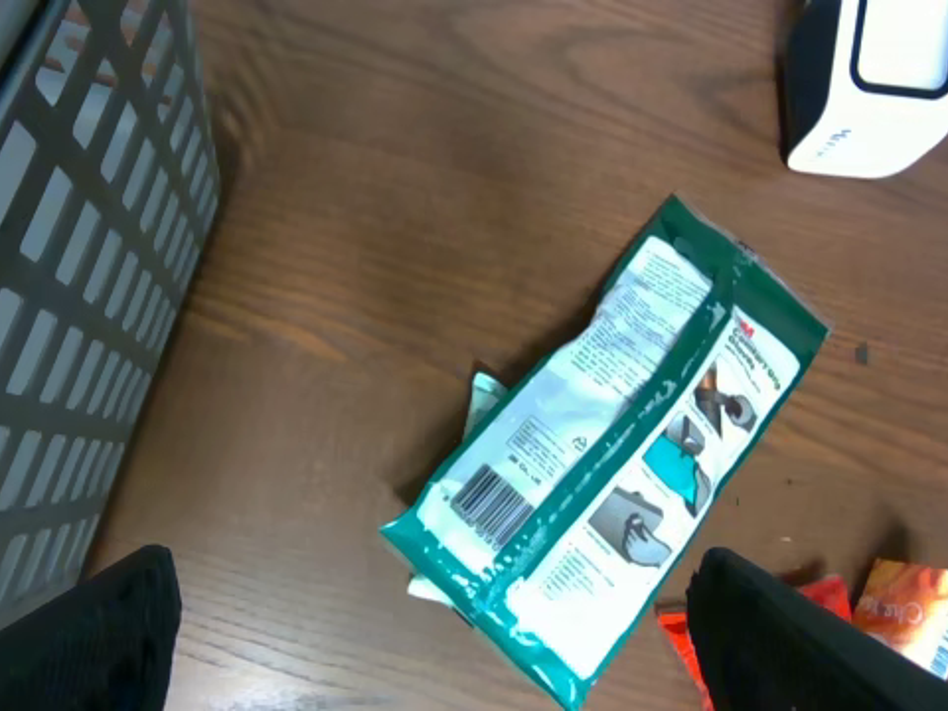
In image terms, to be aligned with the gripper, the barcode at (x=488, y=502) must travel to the left.
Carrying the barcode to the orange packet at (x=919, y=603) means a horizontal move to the right in the frame.
